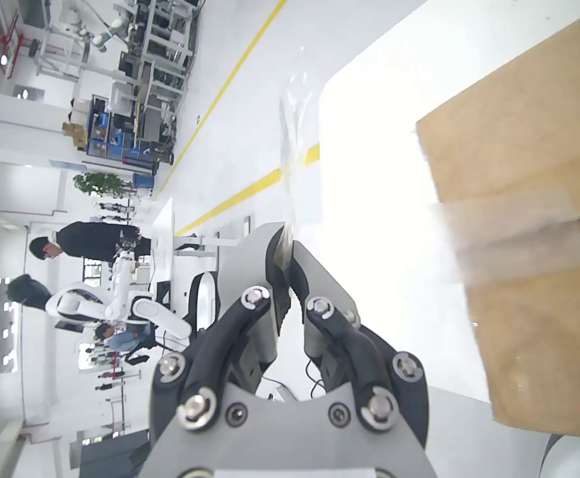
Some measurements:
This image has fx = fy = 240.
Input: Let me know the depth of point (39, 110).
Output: around 14.8 feet
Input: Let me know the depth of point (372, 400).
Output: around 0.2 feet
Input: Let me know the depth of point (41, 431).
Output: around 15.3 feet
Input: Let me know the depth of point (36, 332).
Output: around 15.5 feet
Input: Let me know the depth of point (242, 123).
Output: around 7.6 feet
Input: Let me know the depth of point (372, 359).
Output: around 0.2 feet
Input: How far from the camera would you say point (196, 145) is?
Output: around 11.5 feet
